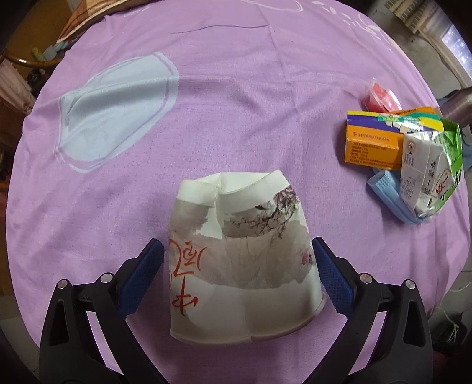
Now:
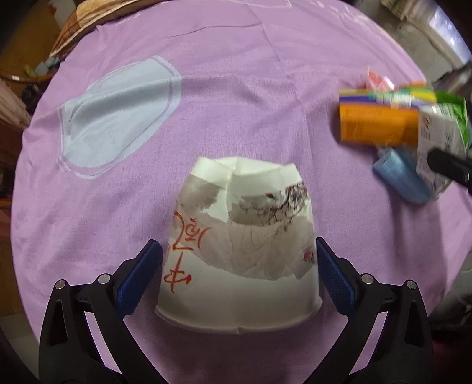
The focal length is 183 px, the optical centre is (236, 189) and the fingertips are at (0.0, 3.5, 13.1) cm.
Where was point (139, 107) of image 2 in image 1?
[136, 105]
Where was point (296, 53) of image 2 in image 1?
[301, 60]
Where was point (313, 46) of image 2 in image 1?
[319, 53]
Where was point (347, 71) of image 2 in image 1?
[351, 82]
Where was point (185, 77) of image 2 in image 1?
[183, 77]
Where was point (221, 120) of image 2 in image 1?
[214, 125]
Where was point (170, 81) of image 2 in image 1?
[167, 80]
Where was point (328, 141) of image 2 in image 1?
[322, 153]
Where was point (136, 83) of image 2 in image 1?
[134, 80]
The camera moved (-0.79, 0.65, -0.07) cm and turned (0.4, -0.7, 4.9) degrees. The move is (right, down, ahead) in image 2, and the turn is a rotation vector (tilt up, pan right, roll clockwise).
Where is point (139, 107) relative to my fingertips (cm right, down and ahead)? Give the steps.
Same point in image 1: (136, 105)
Lens distortion: too large to triangulate
Depth by eye ≈ 13.6 cm
Right of the camera ≈ -8.7 cm
Down from the camera ≈ -7.4 cm
From the fingertips = (right, down, depth) - fingertips = (-8.7, -7.4, 13.6) - (0.0, 3.5, 13.1) = (-8.7, -10.9, 0.5) cm
Is that point where the fingertips would close? no
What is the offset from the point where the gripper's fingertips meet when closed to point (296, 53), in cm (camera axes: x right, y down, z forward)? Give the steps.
Same point in image 1: (301, 60)
Lens distortion: too large to triangulate
Depth by eye ≈ 16.8 cm
Right of the camera ≈ 7.3 cm
Down from the camera ≈ -16.6 cm
From the fingertips = (right, down, depth) - fingertips = (7.3, -16.6, 16.8) - (0.0, 3.5, 13.1) = (7.3, -20.1, 3.7) cm
Is that point where the fingertips would close? no
